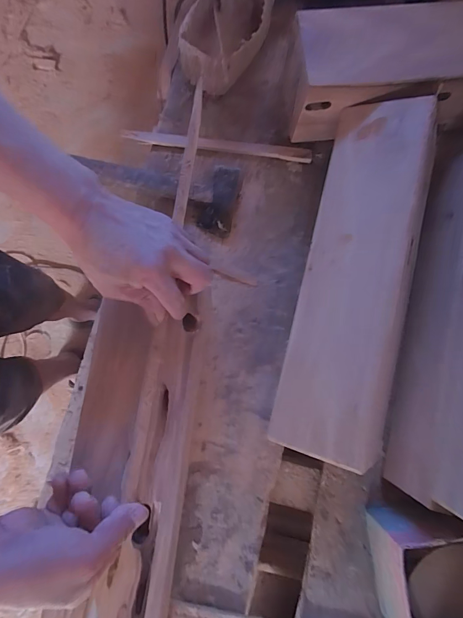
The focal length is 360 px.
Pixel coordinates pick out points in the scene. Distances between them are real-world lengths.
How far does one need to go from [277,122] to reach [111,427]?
1.679 ft

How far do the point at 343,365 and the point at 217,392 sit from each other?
182mm

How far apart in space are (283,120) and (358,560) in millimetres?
654

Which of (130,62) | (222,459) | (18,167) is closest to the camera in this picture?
(18,167)

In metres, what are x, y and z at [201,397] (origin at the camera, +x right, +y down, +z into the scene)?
(-0.041, 0.124, 0.500)

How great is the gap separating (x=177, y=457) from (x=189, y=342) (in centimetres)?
12.2

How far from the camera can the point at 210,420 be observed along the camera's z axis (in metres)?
0.502

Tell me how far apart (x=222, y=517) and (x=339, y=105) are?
0.588 m

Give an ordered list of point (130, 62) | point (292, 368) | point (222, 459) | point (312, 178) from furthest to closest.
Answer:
point (130, 62)
point (312, 178)
point (222, 459)
point (292, 368)

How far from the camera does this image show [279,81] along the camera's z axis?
23.04 inches

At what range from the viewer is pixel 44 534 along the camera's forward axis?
290 mm

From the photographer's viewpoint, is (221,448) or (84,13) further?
(84,13)

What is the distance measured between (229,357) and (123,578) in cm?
27.5

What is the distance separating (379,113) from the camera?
0.470 meters

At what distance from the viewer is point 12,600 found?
0.857ft

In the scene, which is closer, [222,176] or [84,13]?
[222,176]

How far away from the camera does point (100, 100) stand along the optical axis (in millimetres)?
1377

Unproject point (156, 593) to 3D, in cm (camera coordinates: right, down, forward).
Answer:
(-7.4, 28.3, 35.3)

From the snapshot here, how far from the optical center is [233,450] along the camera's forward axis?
49.3 centimetres

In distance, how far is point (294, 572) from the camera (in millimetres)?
655

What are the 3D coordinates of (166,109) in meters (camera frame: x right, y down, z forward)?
(-0.106, -0.326, 0.583)

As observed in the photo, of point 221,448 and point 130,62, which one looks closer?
point 221,448

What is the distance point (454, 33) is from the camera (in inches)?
18.27
